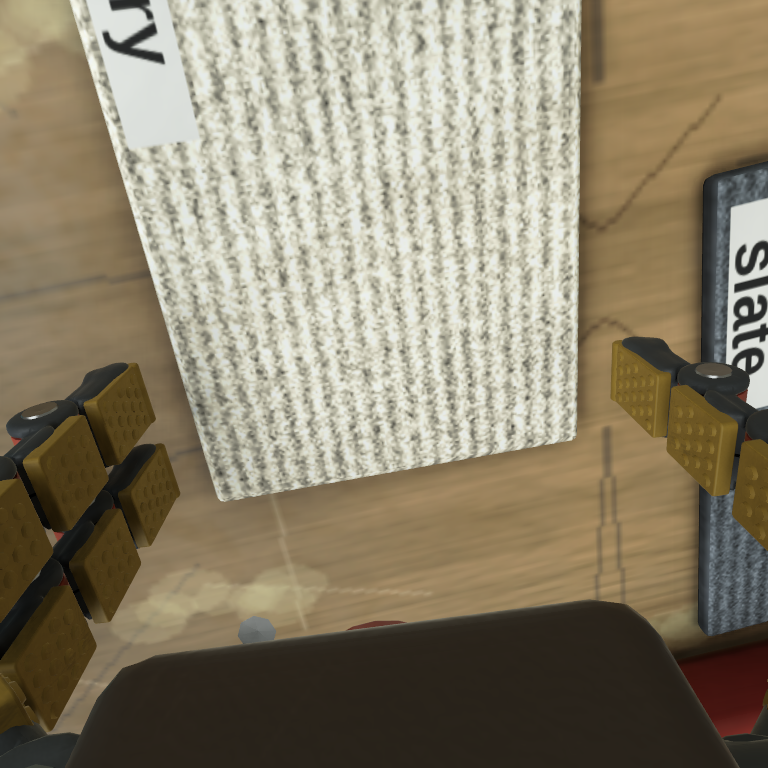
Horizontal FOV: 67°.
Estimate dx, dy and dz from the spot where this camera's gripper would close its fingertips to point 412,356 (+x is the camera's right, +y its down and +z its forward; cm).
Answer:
(0.9, -1.3, 1.6)

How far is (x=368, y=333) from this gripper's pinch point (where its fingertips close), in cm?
2.4

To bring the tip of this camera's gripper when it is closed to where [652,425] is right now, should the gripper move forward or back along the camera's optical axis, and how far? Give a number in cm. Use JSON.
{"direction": "back", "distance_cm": 2.3}

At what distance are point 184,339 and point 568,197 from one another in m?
0.123

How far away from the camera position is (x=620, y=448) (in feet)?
0.724

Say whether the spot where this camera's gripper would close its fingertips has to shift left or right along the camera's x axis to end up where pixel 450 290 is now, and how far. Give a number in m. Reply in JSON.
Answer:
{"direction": "right", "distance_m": 0.021}

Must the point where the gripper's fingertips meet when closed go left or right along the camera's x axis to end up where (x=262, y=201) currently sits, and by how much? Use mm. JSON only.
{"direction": "left", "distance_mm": 34}

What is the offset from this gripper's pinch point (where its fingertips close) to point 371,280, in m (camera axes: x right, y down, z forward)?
(-0.004, -0.036, 0.005)

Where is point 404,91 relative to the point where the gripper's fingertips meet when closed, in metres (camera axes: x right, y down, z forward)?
(0.005, -0.083, -0.014)

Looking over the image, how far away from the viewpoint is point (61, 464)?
12.0 cm

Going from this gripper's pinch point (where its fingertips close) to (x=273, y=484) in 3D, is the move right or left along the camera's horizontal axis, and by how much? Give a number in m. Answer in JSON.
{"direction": "left", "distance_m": 0.038}

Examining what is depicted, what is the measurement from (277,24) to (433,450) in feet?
0.439

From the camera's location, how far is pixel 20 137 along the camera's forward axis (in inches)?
6.14

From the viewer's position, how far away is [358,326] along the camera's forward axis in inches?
7.05

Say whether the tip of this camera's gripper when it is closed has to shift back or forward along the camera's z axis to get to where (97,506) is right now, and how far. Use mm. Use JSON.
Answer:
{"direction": "back", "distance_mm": 27}

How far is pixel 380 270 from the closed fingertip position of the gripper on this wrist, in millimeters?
39

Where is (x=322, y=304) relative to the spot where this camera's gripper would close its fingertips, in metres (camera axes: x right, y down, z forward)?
(-0.019, -0.029, 0.006)

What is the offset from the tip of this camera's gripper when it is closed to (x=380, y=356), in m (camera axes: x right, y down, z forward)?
(-0.001, -0.013, 0.015)

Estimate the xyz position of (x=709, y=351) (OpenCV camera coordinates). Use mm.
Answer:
(114, -11, 201)
